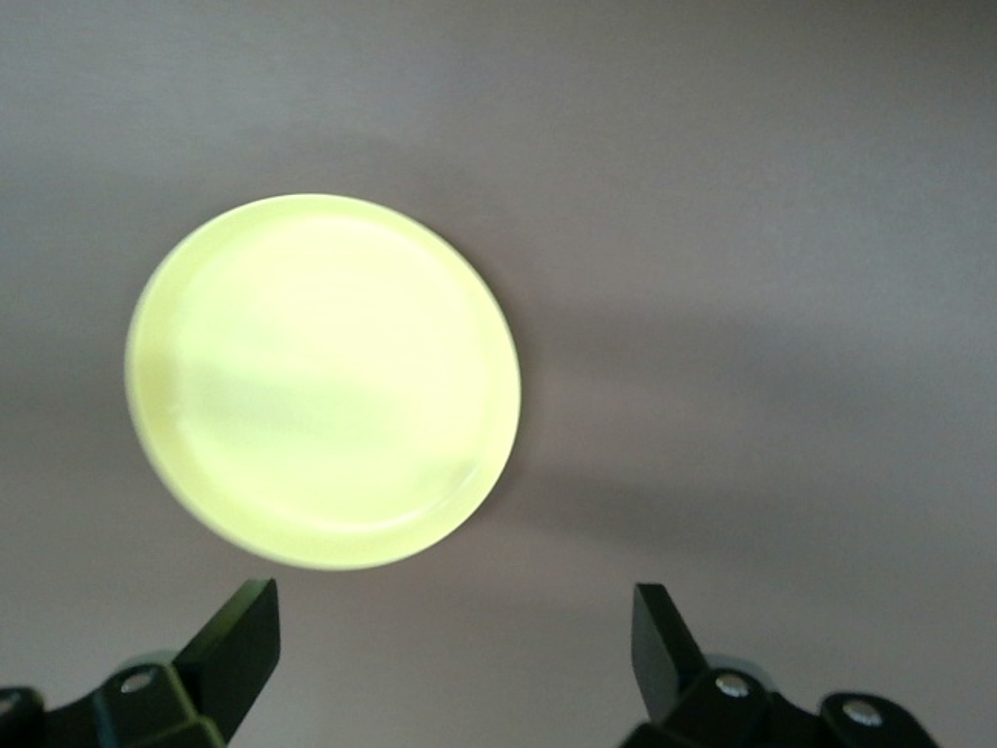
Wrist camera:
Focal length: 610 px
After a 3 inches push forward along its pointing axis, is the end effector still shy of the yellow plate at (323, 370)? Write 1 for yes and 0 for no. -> 1
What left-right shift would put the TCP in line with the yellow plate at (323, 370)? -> Left by 3.0 inches.
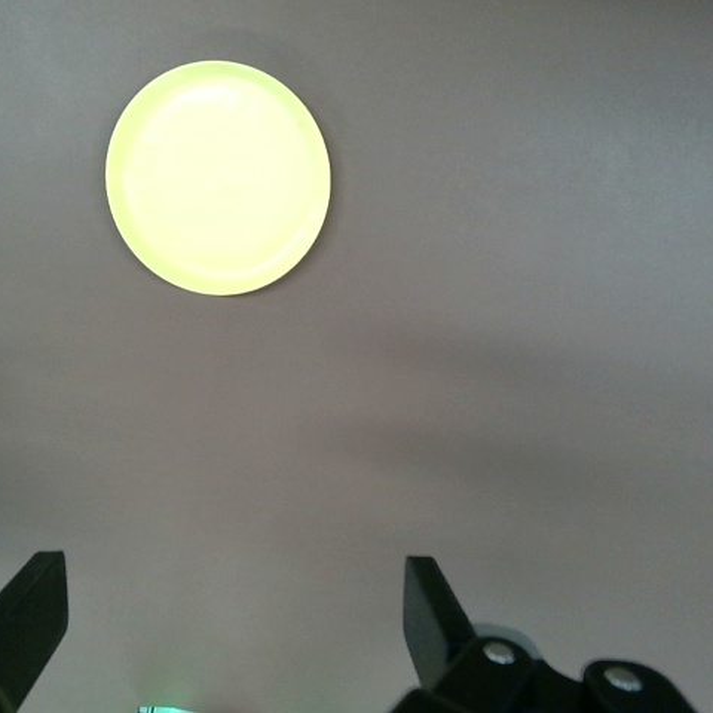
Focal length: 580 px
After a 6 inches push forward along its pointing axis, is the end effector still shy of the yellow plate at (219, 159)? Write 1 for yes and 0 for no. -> 1
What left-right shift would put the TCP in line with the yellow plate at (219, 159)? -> Left by 1.4 inches.
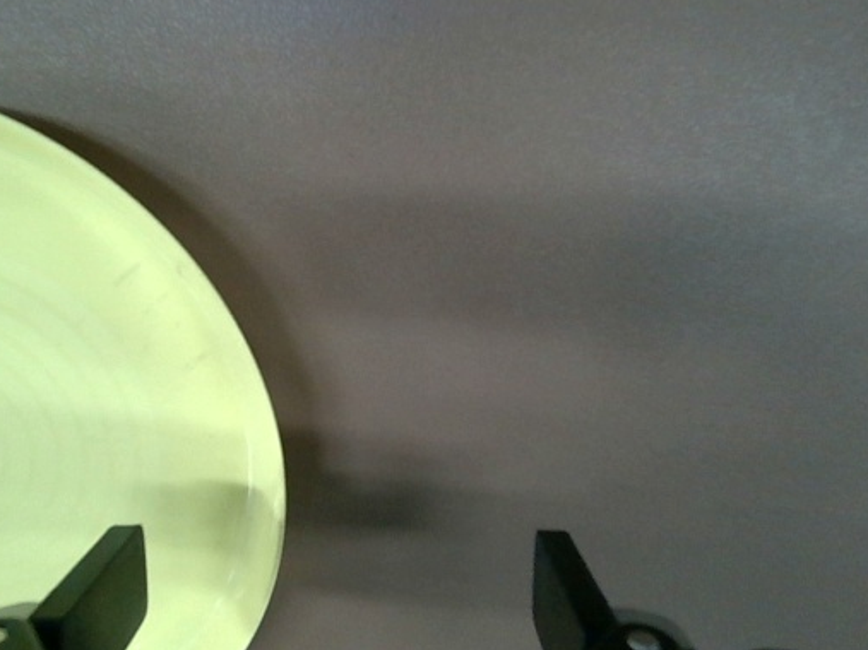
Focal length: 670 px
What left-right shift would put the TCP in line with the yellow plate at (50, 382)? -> Left by 2.8 inches.
